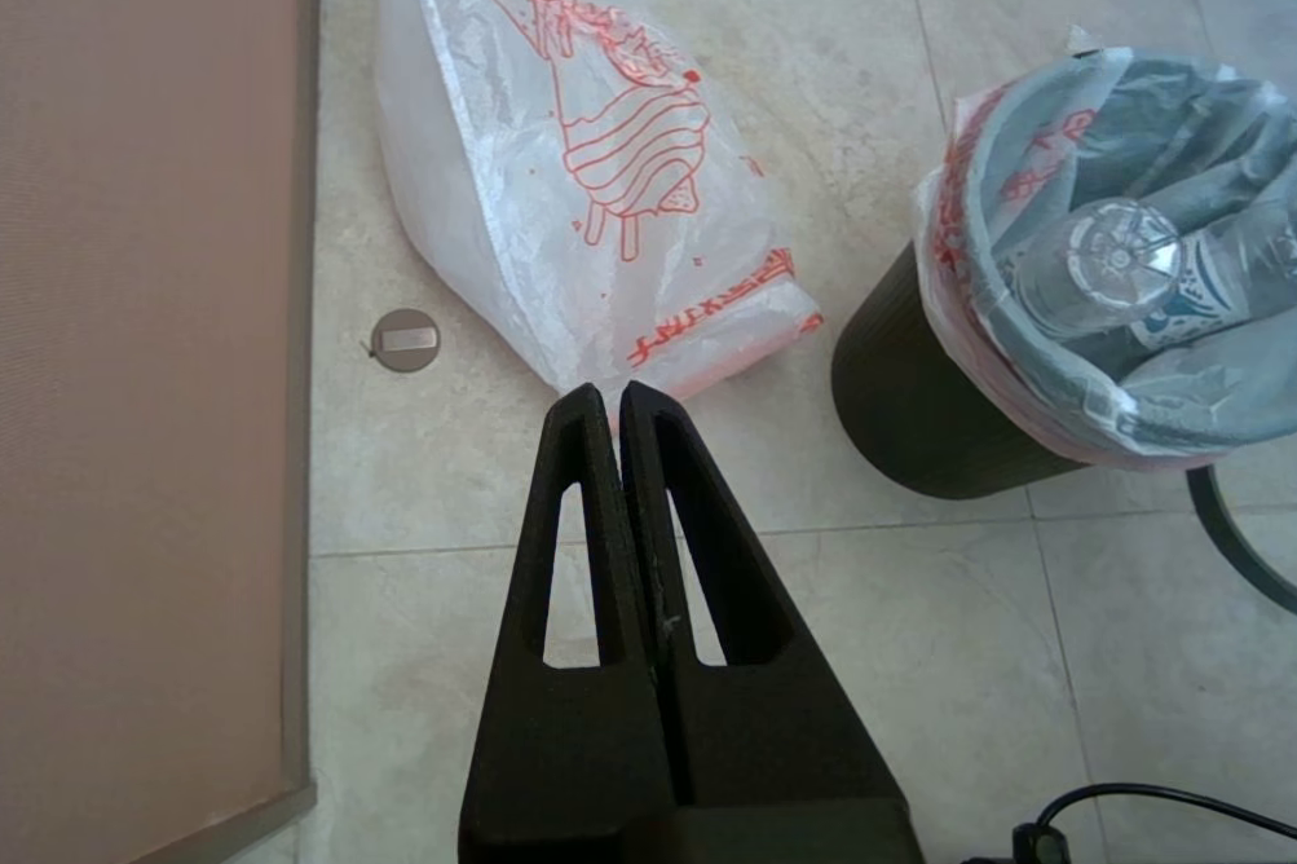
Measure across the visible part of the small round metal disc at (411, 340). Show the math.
Real size ≈ 5.8 cm
Endpoints: (371, 340), (439, 340)
Apparent size = 439 - 371 = 68 px
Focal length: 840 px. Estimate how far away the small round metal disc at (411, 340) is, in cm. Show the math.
Distance = focal length · real size / apparent size = 840 · 5.8 / 68 = 71.6 cm
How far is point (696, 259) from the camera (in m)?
0.66
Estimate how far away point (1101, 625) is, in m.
0.69
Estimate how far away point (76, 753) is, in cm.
35.3
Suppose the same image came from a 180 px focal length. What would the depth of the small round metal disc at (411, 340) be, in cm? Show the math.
Distance = focal length · real size / apparent size = 180 · 5.8 / 68 = 15.4 cm
